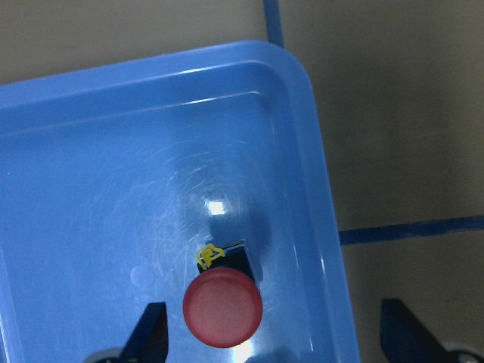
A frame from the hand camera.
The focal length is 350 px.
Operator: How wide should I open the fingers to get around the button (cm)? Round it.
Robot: 4
